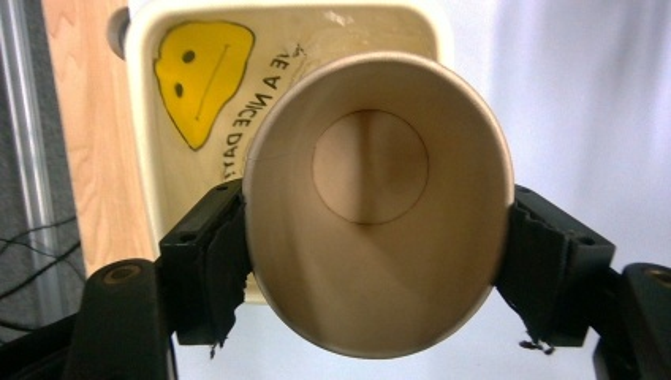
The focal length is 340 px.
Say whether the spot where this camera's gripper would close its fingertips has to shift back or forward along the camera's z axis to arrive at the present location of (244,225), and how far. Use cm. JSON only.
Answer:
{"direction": "back", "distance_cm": 2.9}

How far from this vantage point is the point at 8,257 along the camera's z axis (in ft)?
3.58

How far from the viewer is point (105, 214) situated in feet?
1.21

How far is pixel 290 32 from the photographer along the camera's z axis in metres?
0.20

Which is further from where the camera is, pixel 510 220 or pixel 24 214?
pixel 24 214

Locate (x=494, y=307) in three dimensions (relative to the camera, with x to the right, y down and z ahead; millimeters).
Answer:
(156, 115, 335)

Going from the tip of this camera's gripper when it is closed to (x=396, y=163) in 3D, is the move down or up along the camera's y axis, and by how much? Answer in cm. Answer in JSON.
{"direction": "up", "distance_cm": 1.9}

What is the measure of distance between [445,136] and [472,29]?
237mm

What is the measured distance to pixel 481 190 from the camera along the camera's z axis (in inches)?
3.46

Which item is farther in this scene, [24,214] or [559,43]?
[24,214]

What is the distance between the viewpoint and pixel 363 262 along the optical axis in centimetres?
12.0

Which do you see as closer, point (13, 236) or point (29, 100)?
point (29, 100)

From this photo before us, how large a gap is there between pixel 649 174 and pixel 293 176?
0.34 metres

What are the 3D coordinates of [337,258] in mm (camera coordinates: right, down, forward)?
(1, 24, 119)

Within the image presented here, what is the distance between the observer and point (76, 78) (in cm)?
34.2

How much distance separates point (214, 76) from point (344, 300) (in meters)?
0.18

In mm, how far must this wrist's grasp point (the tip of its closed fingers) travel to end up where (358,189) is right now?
41

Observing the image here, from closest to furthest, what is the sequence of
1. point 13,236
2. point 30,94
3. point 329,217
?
point 329,217 < point 30,94 < point 13,236

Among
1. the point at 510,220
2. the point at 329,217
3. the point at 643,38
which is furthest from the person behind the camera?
the point at 643,38

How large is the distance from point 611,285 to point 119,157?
0.41 m

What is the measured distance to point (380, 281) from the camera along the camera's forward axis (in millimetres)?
104

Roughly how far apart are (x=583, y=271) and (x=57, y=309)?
4.847 ft

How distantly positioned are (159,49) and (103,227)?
0.28 meters

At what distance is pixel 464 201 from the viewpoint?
9.8cm

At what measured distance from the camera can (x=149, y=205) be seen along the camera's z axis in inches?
7.22

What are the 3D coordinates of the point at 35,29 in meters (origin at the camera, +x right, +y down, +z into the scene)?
(-0.838, -0.450, 0.954)

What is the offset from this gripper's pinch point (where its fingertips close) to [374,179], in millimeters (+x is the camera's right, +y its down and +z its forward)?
(7, -12, 38)
